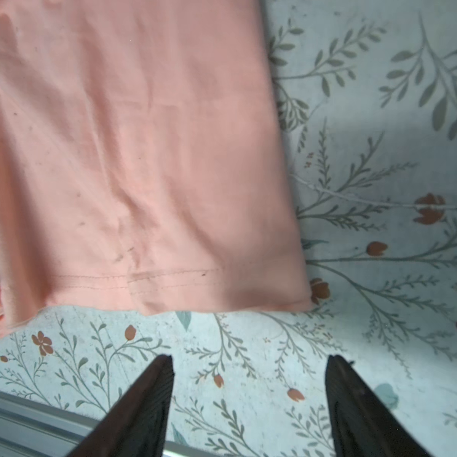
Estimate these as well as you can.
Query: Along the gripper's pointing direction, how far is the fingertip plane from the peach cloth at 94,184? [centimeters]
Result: 7.6 centimeters.
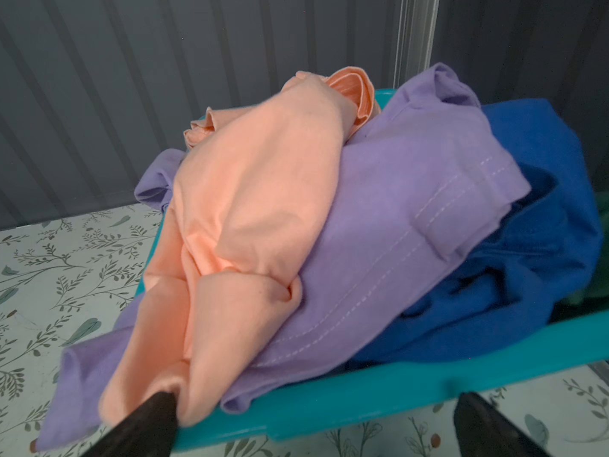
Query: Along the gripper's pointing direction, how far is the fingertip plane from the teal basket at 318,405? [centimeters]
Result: 0.6 centimeters.
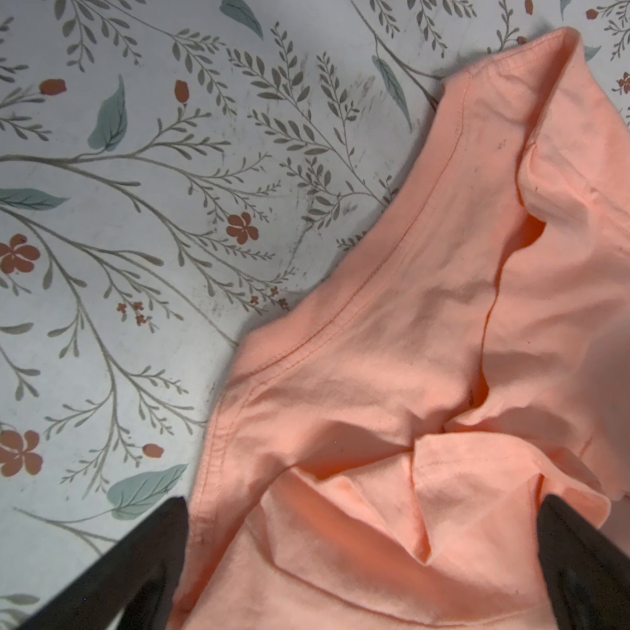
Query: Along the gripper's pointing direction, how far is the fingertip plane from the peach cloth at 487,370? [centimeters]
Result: 11.0 centimeters.
